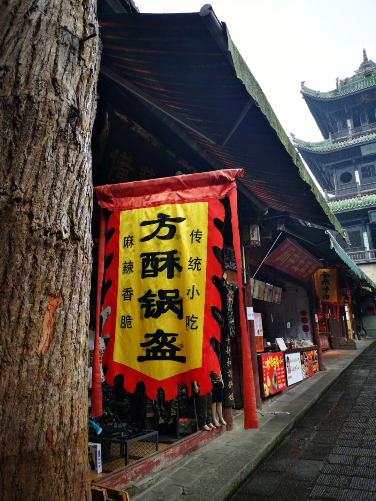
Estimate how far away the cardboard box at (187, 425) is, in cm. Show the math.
Edges: (178, 425), (196, 425)
Actual size ≈ 28.1 cm
Size in the image = 196 − 178 = 18 px
Focal length ≈ 340 px
Distance from the camera = focal length × actual size ÷ size in the image = 340 × 28.1 ÷ 18 = 530.8 cm
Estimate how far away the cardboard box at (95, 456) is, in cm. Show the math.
Edges: (94, 442), (95, 473)
Actual size ≈ 34.8 cm
Size in the image = √((95 − 94)² + (473 − 442)²) = 31 px
Distance from the camera = focal length × actual size ÷ size in the image = 340 × 34.8 ÷ 31 = 381.7 cm
